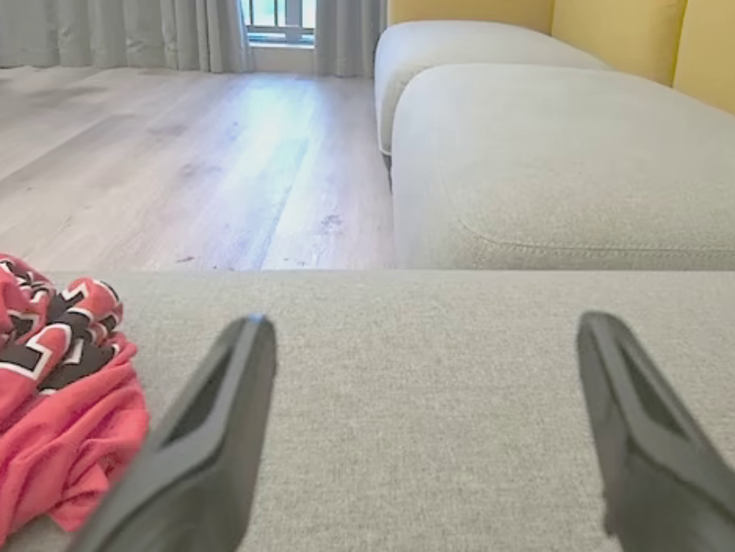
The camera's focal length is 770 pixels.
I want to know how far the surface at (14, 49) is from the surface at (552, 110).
338.6 cm
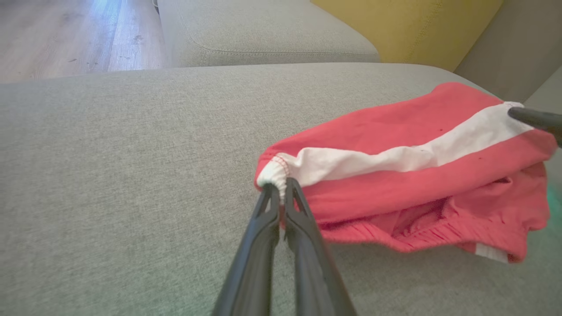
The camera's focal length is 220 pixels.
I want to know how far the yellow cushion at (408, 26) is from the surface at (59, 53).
144.3 cm
